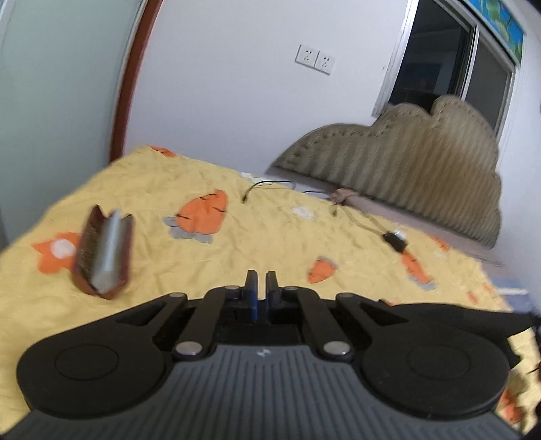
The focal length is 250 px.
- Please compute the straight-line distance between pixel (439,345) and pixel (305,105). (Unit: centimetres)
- It's about 112.8 centimetres.
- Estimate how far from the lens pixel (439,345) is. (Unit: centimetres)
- Its depth is about 5.2 centimetres.
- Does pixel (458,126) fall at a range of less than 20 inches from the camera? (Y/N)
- N.
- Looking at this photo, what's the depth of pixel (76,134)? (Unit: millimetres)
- Close to 696 millimetres.
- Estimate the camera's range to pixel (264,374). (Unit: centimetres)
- Maybe 5.1 centimetres.
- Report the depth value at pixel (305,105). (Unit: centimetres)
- It's 103.6 centimetres away.
